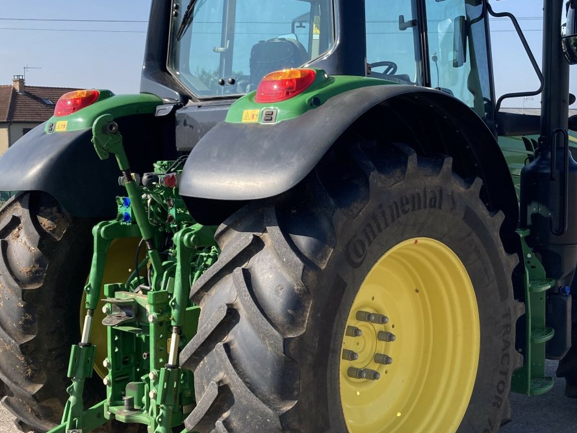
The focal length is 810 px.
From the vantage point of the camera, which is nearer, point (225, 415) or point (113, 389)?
point (225, 415)

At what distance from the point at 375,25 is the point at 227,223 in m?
1.34

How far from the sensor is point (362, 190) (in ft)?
9.34

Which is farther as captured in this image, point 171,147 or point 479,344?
point 171,147

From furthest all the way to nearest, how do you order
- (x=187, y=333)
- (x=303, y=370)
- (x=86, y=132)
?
(x=86, y=132), (x=187, y=333), (x=303, y=370)

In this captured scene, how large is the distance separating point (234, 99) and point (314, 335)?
1.51 m

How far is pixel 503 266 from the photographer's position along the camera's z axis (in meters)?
3.40

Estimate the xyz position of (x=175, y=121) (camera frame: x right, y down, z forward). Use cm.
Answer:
(-55, -46, 397)

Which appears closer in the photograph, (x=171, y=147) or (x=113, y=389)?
(x=113, y=389)

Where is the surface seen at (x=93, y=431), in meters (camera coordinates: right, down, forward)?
(-0.92, 1.02, 3.86)

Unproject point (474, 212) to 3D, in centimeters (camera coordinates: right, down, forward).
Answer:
(76, -1, 329)

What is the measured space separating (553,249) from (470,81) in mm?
997

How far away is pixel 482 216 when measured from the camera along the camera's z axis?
334cm

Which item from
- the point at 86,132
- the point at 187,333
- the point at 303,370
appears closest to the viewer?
the point at 303,370

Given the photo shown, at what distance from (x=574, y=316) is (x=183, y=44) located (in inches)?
104

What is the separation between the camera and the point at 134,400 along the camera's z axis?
3.23 meters

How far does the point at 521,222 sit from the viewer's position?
170 inches

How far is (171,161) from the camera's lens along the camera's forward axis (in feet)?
12.7

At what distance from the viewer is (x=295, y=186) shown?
2766 mm

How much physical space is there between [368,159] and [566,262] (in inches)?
72.2

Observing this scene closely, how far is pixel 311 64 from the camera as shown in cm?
346

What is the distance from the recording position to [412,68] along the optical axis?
3814 mm

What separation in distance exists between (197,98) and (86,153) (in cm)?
59
